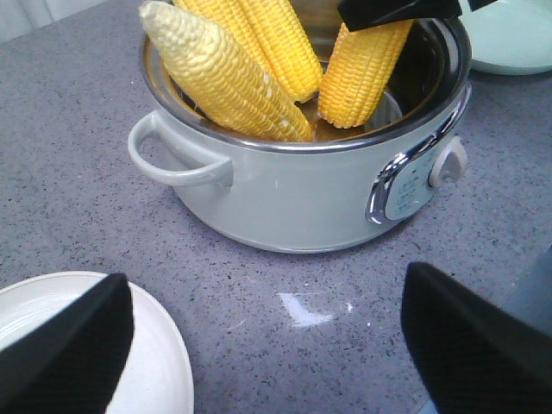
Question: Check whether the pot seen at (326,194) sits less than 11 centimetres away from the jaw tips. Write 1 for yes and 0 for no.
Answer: 0

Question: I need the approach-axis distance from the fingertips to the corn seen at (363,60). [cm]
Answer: Estimated 24.2 centimetres.

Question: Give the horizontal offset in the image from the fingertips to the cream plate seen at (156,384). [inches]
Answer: 2.8 inches to the left, roughly.

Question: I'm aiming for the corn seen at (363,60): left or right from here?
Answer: The corn seen at (363,60)? right.

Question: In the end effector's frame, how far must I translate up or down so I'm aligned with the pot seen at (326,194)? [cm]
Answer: The up/down move of the end effector in its own frame that lines it up with the pot seen at (326,194) is 3.2 centimetres down.

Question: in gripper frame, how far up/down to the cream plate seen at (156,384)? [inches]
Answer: You'd move 6.0 inches down.

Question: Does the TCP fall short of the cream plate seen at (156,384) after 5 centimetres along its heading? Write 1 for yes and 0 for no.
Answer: 1

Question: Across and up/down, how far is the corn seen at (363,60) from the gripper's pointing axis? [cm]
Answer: It's 7.9 centimetres to the right and 4.1 centimetres up in the gripper's frame.

